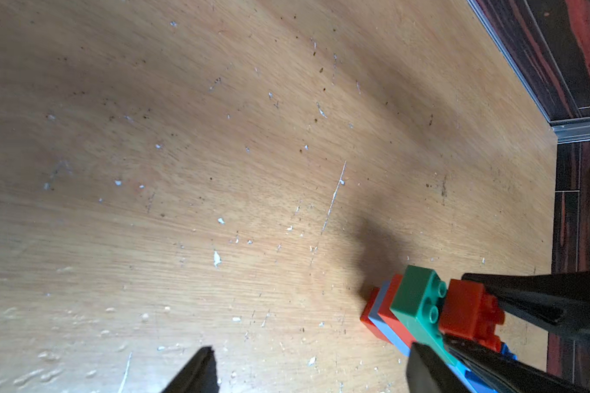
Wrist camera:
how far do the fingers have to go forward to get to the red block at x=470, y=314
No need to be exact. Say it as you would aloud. six centimetres
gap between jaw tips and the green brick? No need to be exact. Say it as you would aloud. twelve centimetres
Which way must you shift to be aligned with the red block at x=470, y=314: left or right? right
